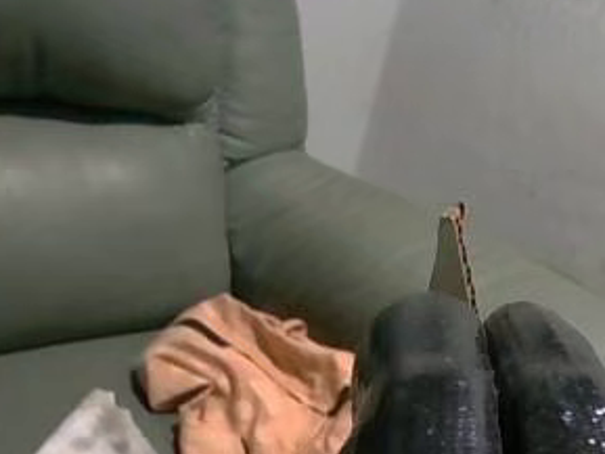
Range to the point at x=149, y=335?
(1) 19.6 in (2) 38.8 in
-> 2
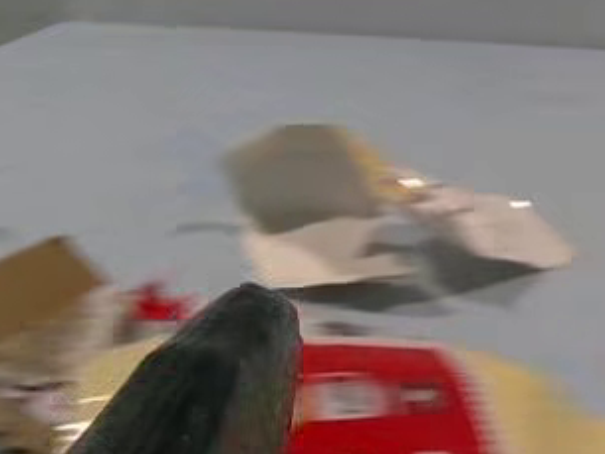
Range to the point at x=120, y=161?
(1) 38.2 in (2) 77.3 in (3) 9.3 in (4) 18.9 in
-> 4
